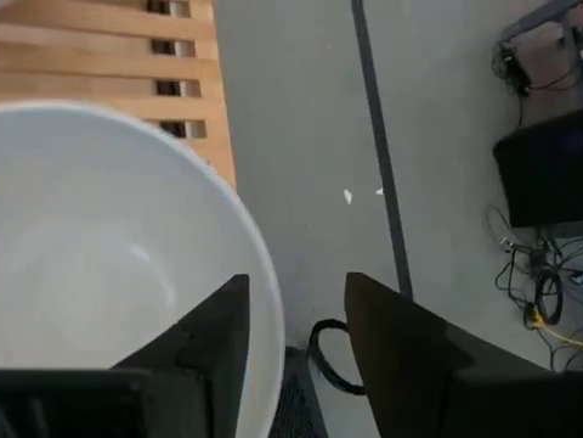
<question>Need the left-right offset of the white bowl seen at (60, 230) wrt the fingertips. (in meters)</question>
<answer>Left: 0.093 meters</answer>
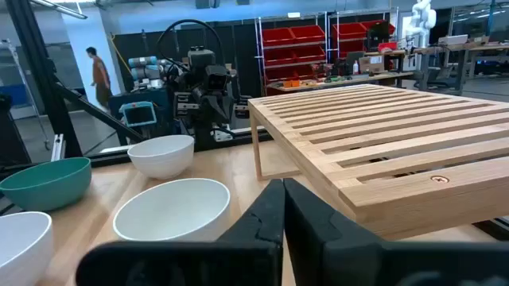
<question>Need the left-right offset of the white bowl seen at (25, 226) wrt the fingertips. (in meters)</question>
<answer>Left: 0.327 meters</answer>
